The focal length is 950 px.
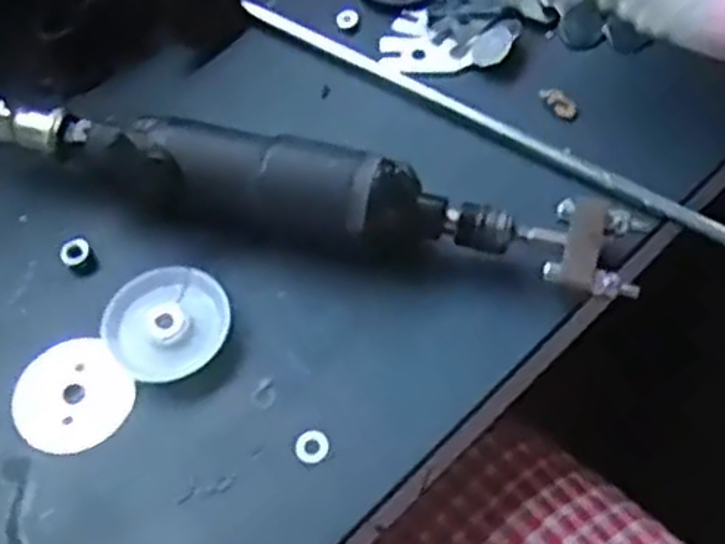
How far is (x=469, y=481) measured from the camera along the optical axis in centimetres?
39.4

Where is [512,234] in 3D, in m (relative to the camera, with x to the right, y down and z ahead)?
(0.059, -0.015, 0.372)

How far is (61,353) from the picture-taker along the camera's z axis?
379 mm

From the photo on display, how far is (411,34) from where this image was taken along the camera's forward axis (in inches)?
18.21

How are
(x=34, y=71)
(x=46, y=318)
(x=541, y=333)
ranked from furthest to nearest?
(x=34, y=71) → (x=46, y=318) → (x=541, y=333)

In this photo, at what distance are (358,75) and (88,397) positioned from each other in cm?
19.4

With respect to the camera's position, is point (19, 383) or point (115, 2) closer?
point (19, 383)

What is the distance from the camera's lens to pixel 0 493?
348 millimetres

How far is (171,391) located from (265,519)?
0.208 ft

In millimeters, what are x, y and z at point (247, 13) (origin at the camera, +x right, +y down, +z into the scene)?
(-57, -128, 471)

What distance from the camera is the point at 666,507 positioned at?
78.4 cm

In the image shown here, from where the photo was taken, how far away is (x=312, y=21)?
47.2 cm

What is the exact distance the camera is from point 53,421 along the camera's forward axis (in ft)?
1.192

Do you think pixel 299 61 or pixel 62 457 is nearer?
pixel 62 457

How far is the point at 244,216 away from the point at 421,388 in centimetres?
10.1

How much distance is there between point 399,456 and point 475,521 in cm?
6.3

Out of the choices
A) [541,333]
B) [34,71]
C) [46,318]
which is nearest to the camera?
[541,333]

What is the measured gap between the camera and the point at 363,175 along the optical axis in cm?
36.9

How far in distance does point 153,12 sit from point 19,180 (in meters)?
0.104

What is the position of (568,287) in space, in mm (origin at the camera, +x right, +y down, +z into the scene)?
(78, 6, 358)

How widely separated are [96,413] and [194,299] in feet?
0.189

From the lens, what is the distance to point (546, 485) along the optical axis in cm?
39.6

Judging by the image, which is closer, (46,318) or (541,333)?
(541,333)
